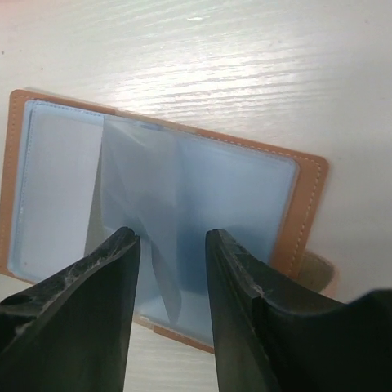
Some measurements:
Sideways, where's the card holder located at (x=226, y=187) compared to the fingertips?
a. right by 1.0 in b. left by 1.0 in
a
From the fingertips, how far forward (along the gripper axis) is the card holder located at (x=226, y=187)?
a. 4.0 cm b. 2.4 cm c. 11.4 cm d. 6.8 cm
b
